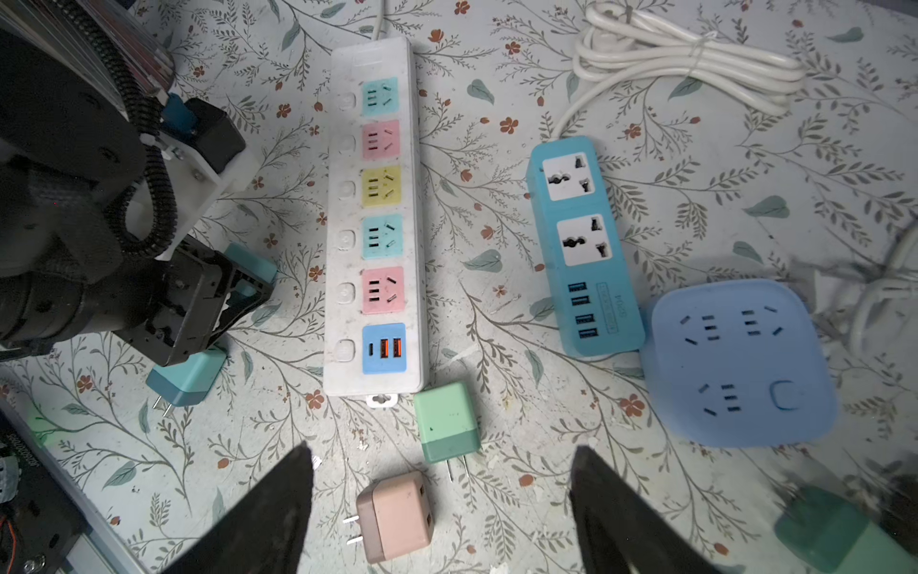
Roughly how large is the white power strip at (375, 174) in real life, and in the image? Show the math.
Real span ≈ 29.9 cm
Opposite edges: (375, 41), (375, 394)
Span in the image = 394 - 41 = 353 px
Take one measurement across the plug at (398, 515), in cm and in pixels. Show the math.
Real span ≈ 4.9 cm
Opposite edges: (359, 527), (429, 507)
Span in the image = √((429 - 359)² + (527 - 507)²) = 73 px
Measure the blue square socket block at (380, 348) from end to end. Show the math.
Real span ≈ 3.2 cm
Opposite edges: (362, 349), (404, 348)
Span in the image = √((404 - 362)² + (349 - 348)²) = 42 px
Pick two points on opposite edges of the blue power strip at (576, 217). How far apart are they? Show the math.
Real span ≈ 15.7 cm
Opposite edges: (559, 140), (607, 353)
Span in the image = √((607 - 559)² + (353 - 140)²) = 218 px
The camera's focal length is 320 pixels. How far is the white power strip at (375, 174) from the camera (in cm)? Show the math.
Distance from the camera = focal length × real span / span in the image = 320 × 29.9 / 353 = 27.1 cm
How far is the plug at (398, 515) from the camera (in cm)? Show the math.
Distance from the camera = focal length × real span / span in the image = 320 × 4.9 / 73 = 21.5 cm
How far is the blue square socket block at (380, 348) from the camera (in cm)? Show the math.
Distance from the camera = focal length × real span / span in the image = 320 × 3.2 / 42 = 24.4 cm
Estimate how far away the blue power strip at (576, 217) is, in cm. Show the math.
Distance from the camera = focal length × real span / span in the image = 320 × 15.7 / 218 = 23.0 cm
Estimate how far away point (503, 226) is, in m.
0.282
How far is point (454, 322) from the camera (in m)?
0.270
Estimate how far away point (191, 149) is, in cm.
19.2
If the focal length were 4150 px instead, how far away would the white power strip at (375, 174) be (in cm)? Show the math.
Distance from the camera = focal length × real span / span in the image = 4150 × 29.9 / 353 = 351.5 cm
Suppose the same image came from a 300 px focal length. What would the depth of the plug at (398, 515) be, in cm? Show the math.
Distance from the camera = focal length × real span / span in the image = 300 × 4.9 / 73 = 20.1 cm
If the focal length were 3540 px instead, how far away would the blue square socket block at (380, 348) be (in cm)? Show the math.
Distance from the camera = focal length × real span / span in the image = 3540 × 3.2 / 42 = 269.7 cm
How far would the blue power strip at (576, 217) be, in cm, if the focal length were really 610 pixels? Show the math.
Distance from the camera = focal length × real span / span in the image = 610 × 15.7 / 218 = 43.9 cm
